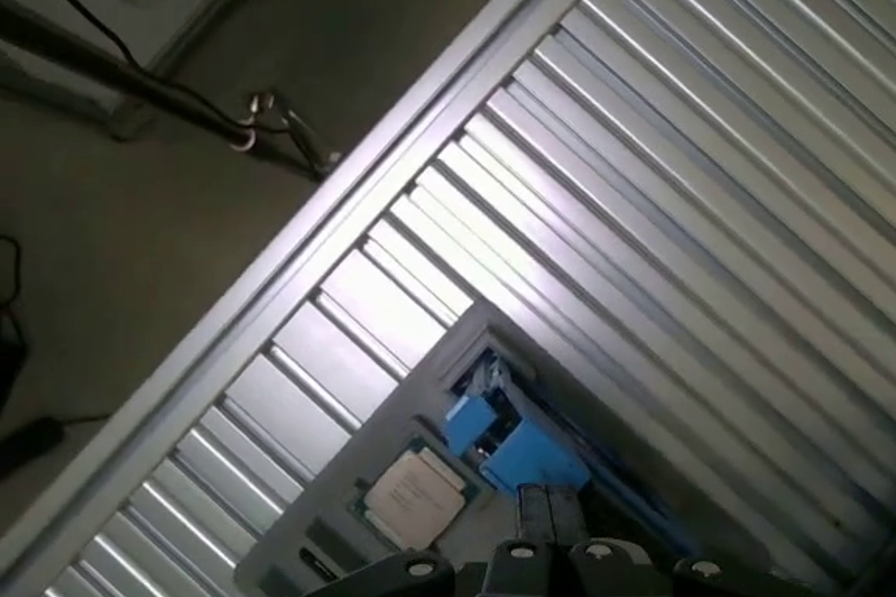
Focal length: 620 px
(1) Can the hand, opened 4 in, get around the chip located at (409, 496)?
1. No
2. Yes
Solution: 2
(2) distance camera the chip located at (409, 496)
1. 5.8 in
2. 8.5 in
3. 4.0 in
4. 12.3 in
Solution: 4
